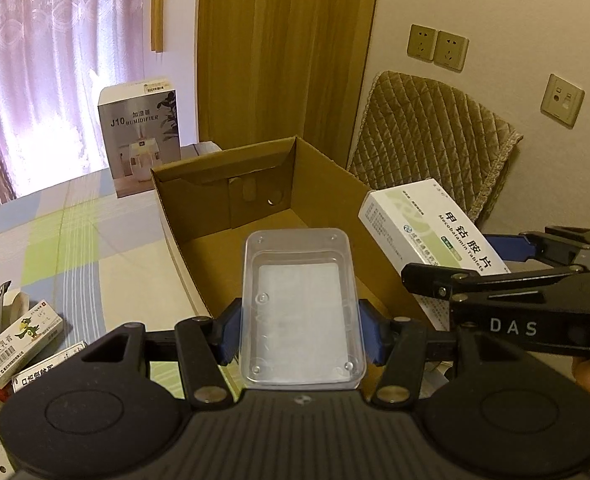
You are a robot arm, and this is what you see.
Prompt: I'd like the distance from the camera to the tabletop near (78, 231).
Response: 42.6 centimetres

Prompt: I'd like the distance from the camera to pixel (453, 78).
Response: 59.5 centimetres

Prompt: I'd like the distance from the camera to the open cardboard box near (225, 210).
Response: 43.3 centimetres

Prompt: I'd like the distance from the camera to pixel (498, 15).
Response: 42.6 centimetres

